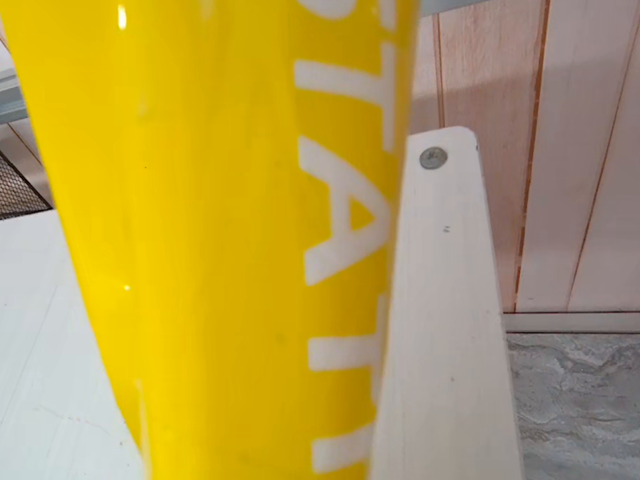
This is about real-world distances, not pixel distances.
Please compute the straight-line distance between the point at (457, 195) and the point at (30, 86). Around 0.191m.
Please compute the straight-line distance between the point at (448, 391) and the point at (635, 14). Around 0.290m.
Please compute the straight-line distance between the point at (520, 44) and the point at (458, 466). Around 0.298m.
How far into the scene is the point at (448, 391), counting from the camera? 0.177m from the camera.
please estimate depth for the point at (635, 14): The depth is 0.352m.
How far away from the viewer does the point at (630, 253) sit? Looks like 0.506m.
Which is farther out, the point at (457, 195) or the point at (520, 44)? The point at (520, 44) sits farther back.
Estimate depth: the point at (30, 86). The depth is 0.074m.
